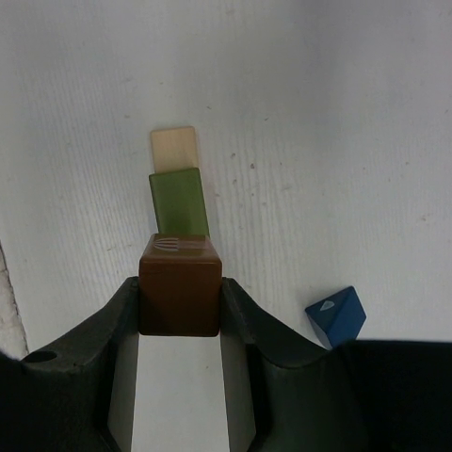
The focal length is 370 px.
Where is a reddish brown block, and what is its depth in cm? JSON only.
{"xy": [180, 266], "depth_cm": 13.2}
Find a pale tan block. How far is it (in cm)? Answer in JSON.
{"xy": [173, 145], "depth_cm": 24.1}
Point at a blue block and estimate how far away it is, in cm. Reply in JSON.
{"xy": [336, 317], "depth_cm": 26.0}
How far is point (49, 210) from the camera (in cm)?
25.6
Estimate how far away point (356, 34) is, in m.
0.246
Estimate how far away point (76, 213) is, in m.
0.258
